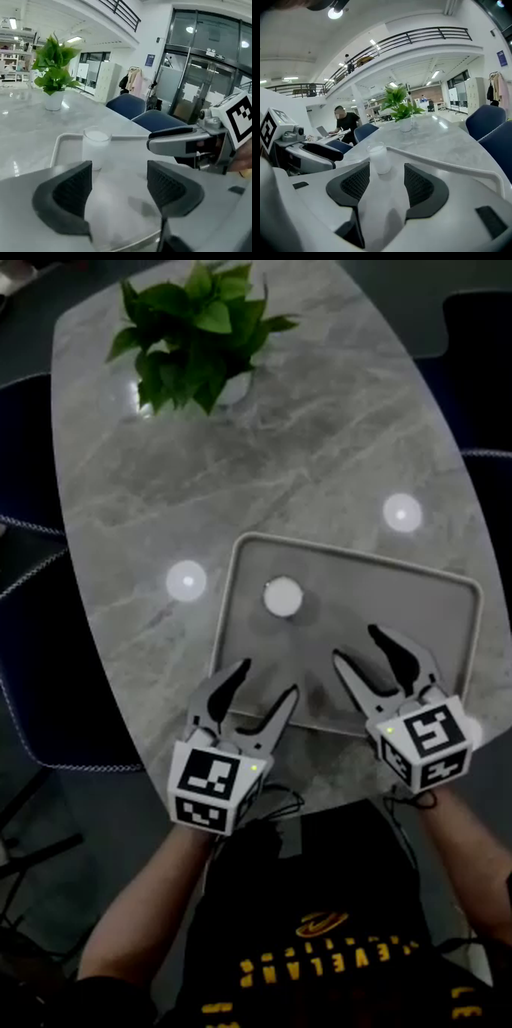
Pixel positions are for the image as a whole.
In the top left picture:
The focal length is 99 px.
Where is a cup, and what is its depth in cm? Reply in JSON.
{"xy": [95, 145], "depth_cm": 17.3}
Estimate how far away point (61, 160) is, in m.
0.19
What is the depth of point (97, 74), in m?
5.32
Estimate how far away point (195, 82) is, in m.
2.73
